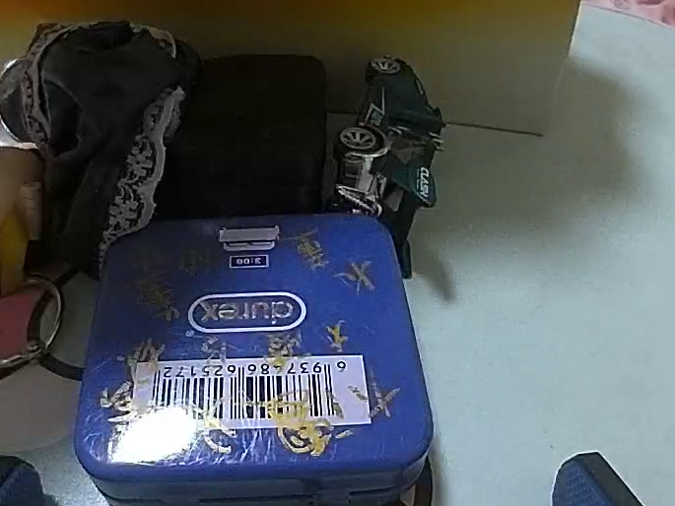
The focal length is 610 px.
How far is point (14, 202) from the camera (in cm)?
14.3
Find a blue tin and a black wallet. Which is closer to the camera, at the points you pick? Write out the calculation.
Blue tin: pixel (260, 347), depth ≈ 11.2 cm
Black wallet: pixel (260, 141), depth ≈ 14.6 cm
Compare the depths: 11.2 < 14.6
Closer to the camera: blue tin
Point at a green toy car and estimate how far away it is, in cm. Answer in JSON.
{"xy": [393, 141], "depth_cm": 15.0}
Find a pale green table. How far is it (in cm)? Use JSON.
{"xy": [644, 308], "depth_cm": 14.3}
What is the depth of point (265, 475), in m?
0.097
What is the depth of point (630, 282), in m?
0.150
